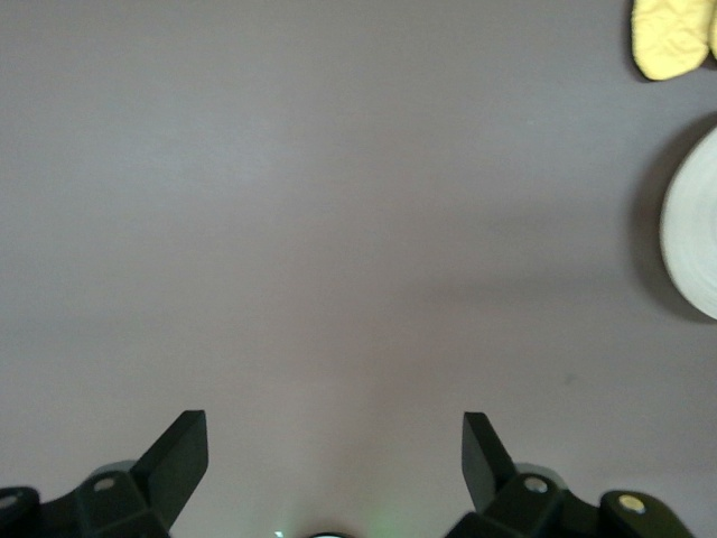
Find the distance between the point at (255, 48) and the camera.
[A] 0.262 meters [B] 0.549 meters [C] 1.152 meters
B
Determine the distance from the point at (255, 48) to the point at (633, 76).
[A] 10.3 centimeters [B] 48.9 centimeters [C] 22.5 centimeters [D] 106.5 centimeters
B
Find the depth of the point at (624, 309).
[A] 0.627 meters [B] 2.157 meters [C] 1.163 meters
A
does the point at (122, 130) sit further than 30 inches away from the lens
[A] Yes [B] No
B
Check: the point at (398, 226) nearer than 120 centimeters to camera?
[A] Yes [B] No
A
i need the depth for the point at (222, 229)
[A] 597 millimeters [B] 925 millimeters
A
